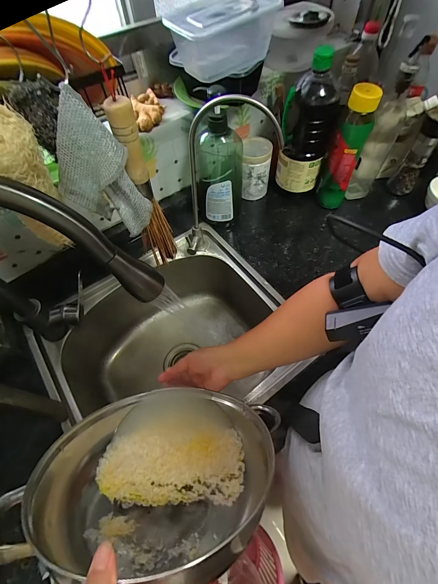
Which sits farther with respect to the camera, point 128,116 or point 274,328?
point 274,328

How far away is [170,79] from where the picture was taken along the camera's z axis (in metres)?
0.56

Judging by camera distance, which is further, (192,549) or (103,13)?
(103,13)

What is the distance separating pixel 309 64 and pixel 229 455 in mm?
811

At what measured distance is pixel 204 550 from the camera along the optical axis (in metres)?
0.29

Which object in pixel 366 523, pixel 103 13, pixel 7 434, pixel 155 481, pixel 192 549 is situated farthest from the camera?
pixel 103 13

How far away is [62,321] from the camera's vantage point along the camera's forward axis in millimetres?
517

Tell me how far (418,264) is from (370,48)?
687mm

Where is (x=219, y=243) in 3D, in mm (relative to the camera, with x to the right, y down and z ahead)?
(0, -114, 648)

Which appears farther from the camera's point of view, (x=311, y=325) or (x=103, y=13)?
(x=103, y=13)

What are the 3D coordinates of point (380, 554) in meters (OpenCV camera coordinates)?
(0.091, 0.147, 0.154)

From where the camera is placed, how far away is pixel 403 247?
9.23 inches

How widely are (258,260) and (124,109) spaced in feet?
1.29

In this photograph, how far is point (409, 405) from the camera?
6.76 inches

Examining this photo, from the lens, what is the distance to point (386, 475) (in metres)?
0.17

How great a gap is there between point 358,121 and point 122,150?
1.537 ft

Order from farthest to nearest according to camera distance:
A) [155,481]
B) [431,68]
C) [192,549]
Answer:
[431,68] > [155,481] > [192,549]

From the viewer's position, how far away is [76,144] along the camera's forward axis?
0.924 ft

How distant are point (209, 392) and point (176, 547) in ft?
0.64

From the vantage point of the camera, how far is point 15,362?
1.603 feet

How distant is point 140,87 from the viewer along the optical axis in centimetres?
54.7

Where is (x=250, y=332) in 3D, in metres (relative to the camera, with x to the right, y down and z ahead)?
(0.047, 0.060, 0.406)

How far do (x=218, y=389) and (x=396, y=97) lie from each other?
627 mm
